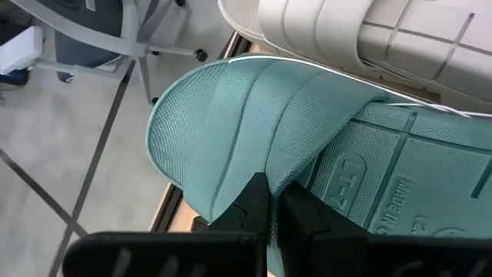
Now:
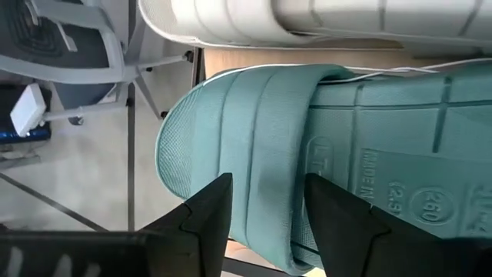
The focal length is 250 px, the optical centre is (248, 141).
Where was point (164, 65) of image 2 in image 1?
[173, 54]
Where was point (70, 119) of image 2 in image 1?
[59, 73]
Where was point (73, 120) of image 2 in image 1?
[62, 75]
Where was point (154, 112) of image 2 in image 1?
[147, 95]
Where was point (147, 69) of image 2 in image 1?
[153, 52]
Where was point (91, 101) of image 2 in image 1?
[89, 64]
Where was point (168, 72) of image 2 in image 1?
[174, 62]
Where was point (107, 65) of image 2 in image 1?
[118, 35]
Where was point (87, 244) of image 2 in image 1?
on the gripper
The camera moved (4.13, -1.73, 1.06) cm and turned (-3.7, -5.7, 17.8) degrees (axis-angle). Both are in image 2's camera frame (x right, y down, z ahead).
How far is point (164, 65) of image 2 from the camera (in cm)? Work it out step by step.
In image 1: (173, 54)
Lens distortion: small
Without the rotation = (173, 54) rotated by (3.7, 5.7, -17.8) degrees = (173, 62)
Shift in x = 173 - 164 = 9 px, too small to triangulate
Depth ~ 148.3 cm
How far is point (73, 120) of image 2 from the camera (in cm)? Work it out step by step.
In image 1: (62, 75)
Lens distortion: small
Without the rotation = (62, 75) rotated by (3.7, 5.7, -17.8) degrees = (83, 116)
Shift in x = 83 - 73 = 10 px
Pixels from centre = 83 - 248 = -165 px
Depth = (focal length * move right - pixels from centre * move ahead) / shift = (250 * 4.13 - (-165) * 1.06) / 10 = (1032.5 - (-174.9)) / 10 = 1207.4 / 10 = 120.7 cm
